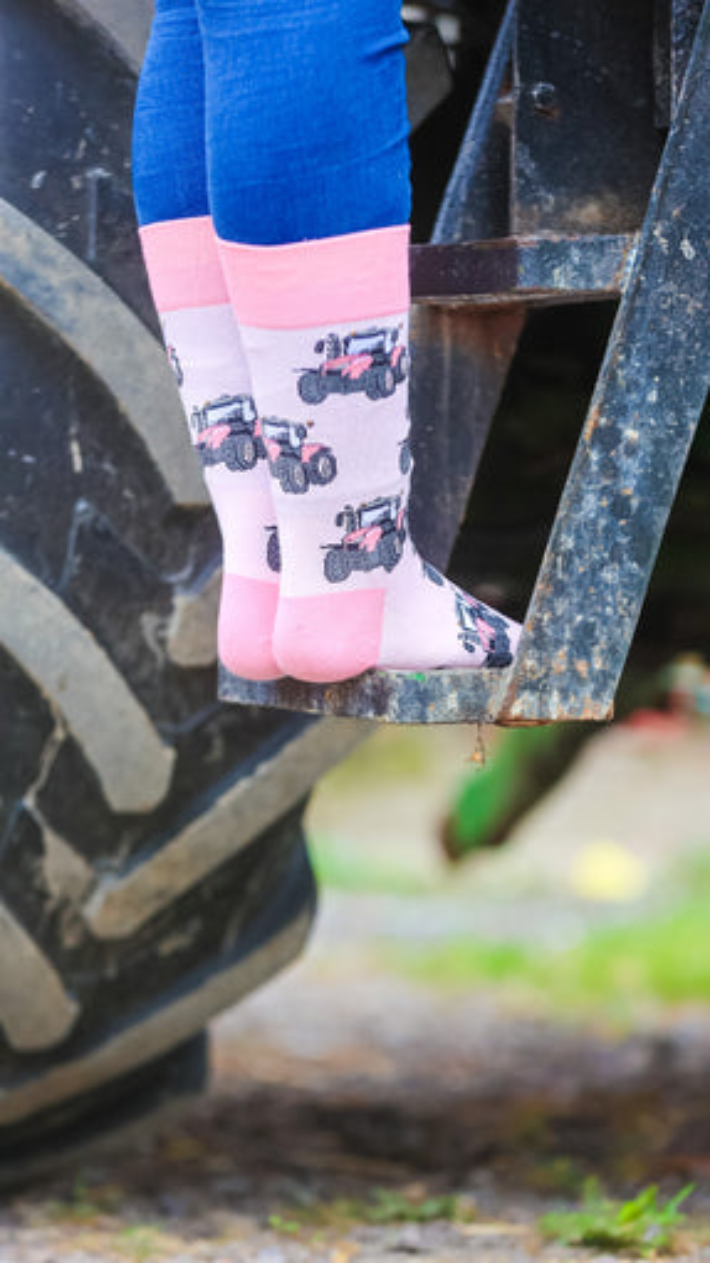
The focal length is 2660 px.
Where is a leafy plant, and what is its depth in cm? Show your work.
Location: (619, 1222)
Edges: (540, 1227), (684, 1217)
Size in the image = sqrt((684 - 540)^2 + (1227 - 1217)^2) = 144 px
Real size: about 10.8 cm
Distance = focal length * real size / size in the image = 2660 * 10.8 / 144 = 199.5 cm
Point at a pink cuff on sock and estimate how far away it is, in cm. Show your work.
Location: (320, 280)
Edges: (228, 287), (406, 270)
Size in the image = sqrt((406 - 228)^2 + (287 - 270)^2) = 179 px
Real size: about 10.6 cm
Distance = focal length * real size / size in the image = 2660 * 10.6 / 179 = 157.5 cm
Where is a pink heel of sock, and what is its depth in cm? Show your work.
Location: (327, 636)
Edges: (275, 653), (382, 619)
Size in the image = sqrt((382 - 275)^2 + (653 - 619)^2) = 112 px
Real size: about 6.9 cm
Distance = focal length * real size / size in the image = 2660 * 6.9 / 112 = 163.9 cm
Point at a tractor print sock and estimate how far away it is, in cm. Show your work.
Location: (221, 433)
Edges: (181, 221), (265, 675)
Size in the image = sqrt((265 - 181)^2 + (675 - 221)^2) = 462 px
Real size: about 29.6 cm
Distance = focal length * real size / size in the image = 2660 * 29.6 / 462 = 170.4 cm
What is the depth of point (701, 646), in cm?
272.6
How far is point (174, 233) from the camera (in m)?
1.699
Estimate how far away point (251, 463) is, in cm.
170.4
